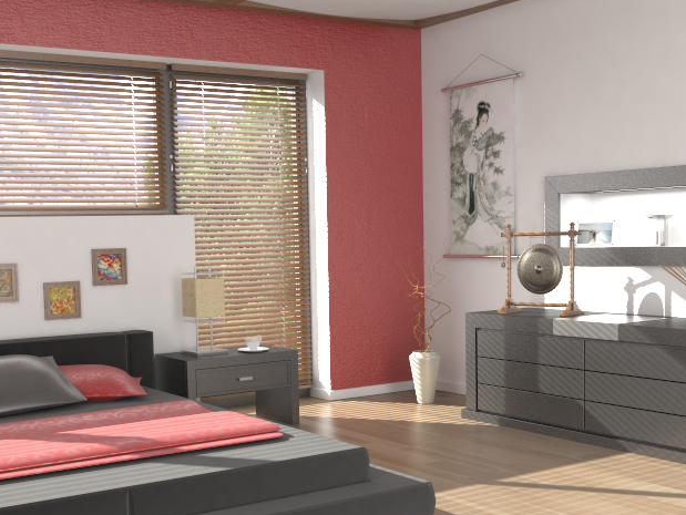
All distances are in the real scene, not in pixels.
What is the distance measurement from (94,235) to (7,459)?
2.30 metres

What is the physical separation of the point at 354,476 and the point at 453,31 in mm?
3822

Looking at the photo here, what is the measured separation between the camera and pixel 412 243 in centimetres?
671

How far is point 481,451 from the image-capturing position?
188 inches

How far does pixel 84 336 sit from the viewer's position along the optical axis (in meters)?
5.06

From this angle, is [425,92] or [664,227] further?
[425,92]

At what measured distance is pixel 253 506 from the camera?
3.15 meters

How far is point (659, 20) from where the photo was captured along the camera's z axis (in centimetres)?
524

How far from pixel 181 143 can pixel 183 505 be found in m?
3.22

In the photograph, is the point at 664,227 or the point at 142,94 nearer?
the point at 664,227

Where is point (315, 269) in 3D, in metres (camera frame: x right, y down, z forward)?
(-0.18, 0.08, 6.42)

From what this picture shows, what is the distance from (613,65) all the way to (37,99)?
3.14 m

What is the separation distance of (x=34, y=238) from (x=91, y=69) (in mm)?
1096

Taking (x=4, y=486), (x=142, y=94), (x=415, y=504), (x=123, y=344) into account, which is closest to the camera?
(x=4, y=486)

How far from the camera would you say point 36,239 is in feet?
16.7

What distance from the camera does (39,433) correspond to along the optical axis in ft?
12.0

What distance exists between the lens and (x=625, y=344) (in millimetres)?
4751

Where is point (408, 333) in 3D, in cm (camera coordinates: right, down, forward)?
(44, 52, 670)

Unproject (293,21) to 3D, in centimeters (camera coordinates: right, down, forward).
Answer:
(-31, -145, 614)

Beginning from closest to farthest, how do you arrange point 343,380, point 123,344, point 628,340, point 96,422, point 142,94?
point 96,422 < point 628,340 < point 123,344 < point 142,94 < point 343,380

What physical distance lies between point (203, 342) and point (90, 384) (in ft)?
4.95

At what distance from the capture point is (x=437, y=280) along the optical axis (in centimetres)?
667

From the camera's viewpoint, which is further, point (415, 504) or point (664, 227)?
point (664, 227)
